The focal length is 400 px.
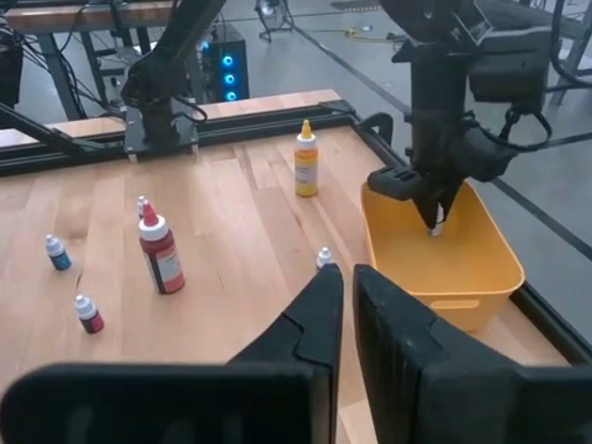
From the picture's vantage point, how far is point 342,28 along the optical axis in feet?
16.054

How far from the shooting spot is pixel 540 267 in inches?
64.30

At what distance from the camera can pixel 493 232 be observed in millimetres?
447

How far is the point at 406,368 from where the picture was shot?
6.6cm

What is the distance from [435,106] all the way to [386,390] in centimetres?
39.8

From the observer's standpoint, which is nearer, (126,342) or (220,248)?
(126,342)

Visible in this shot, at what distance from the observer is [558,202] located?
6.537ft

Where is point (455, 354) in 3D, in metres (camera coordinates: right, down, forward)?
(0.025, 0.020, 0.061)

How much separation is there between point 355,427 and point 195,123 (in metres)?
0.622

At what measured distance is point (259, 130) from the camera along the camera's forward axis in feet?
2.550

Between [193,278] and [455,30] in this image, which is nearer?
[455,30]

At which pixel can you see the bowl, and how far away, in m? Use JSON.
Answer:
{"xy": [496, 264], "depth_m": 0.438}

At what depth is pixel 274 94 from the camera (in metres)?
3.256

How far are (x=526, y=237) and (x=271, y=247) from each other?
5.412ft

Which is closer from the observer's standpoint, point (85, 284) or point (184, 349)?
point (184, 349)

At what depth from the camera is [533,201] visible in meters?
2.006

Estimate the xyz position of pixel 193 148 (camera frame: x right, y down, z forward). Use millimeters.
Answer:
(-187, -134, 735)

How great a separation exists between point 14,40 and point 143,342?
82.43 inches
